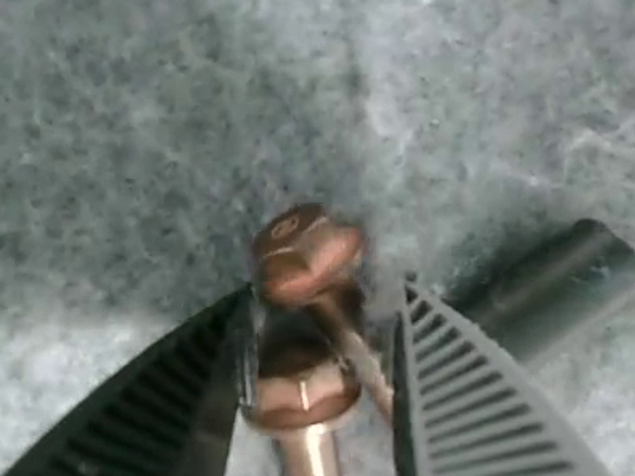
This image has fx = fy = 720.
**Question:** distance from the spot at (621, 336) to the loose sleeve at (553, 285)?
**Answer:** around 0.022 m

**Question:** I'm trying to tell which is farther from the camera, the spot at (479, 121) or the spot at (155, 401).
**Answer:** the spot at (479, 121)

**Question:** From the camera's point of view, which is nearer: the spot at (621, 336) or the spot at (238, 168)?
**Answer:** the spot at (238, 168)

